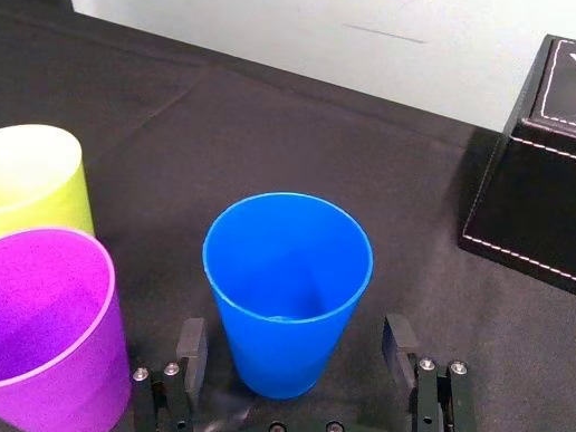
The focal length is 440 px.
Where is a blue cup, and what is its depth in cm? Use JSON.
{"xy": [287, 293], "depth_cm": 22.5}
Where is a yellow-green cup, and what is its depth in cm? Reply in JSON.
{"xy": [9, 181], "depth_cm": 22.8}
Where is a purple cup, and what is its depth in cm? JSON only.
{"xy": [20, 330], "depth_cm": 18.9}
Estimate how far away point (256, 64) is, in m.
0.45
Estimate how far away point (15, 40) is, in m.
0.48
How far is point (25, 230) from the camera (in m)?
0.17
